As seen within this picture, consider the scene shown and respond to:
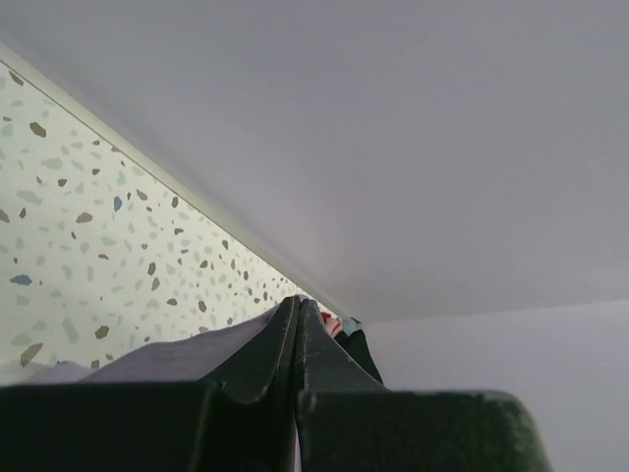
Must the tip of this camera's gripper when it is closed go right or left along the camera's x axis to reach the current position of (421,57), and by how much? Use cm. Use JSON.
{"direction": "right", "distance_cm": 11.9}

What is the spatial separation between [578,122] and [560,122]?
0.021m

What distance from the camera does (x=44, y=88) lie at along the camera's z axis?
46.6 centimetres

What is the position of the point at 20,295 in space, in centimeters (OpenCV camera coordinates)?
(-32.2, 6.0, 40.5)

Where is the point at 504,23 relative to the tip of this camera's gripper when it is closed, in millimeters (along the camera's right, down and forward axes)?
(191, -240, 229)

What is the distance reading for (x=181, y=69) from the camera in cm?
46.0

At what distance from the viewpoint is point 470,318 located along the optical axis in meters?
1.075

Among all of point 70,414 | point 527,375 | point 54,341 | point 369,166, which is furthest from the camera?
point 527,375

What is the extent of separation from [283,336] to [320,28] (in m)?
0.392

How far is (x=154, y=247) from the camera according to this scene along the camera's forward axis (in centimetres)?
56.8

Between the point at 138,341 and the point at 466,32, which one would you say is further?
the point at 138,341

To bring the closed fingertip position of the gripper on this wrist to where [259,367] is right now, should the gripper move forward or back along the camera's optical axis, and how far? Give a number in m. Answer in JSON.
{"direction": "back", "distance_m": 0.068}

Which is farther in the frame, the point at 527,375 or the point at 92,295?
the point at 527,375

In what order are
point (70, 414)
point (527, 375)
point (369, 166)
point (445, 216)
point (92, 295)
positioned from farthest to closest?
point (527, 375)
point (445, 216)
point (369, 166)
point (92, 295)
point (70, 414)

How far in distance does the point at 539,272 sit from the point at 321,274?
48.5 cm

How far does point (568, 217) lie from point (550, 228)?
0.038 meters

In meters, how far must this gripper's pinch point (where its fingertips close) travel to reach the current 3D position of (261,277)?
0.652

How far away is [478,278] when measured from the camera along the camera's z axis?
88.1 centimetres

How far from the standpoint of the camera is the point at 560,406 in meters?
0.882

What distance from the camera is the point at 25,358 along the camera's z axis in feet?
1.309

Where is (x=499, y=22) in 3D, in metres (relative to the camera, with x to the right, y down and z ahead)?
(0.178, -0.216, 0.377)

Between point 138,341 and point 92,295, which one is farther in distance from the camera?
point 138,341

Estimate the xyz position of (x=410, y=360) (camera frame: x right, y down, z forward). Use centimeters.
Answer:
(25.7, 34.8, 109.8)

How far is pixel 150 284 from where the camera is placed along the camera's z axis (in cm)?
55.1

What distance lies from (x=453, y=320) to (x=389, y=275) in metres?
0.324

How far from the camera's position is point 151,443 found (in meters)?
0.031

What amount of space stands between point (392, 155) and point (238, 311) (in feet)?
1.280
